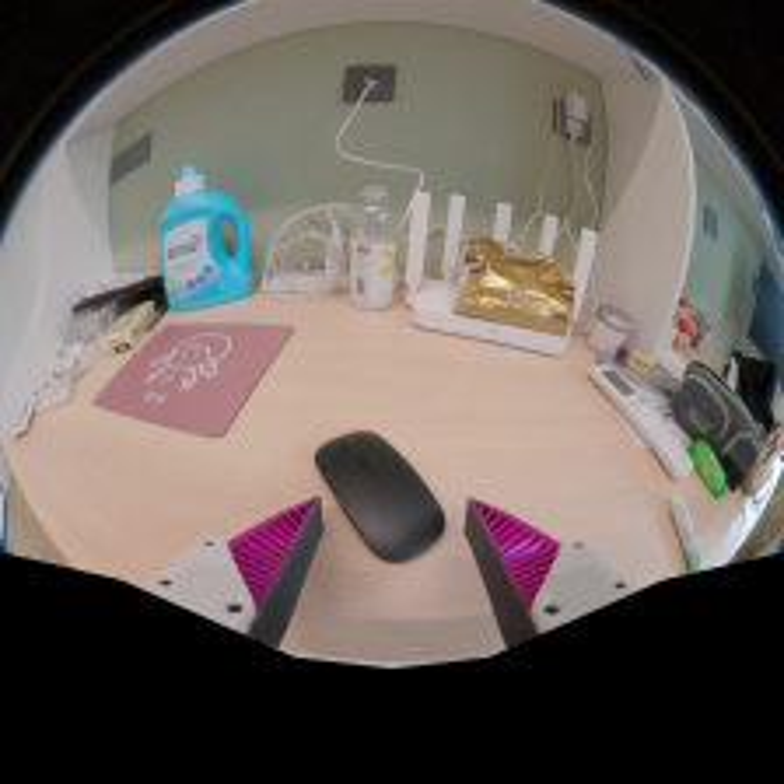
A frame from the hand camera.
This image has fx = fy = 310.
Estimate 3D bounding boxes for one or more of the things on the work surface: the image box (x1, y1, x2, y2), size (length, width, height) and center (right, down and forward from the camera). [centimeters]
- black computer mouse: [315, 430, 444, 564]; [10.1, 5.1, 2.5]; [-1.0, 7.0, 20.0] cm

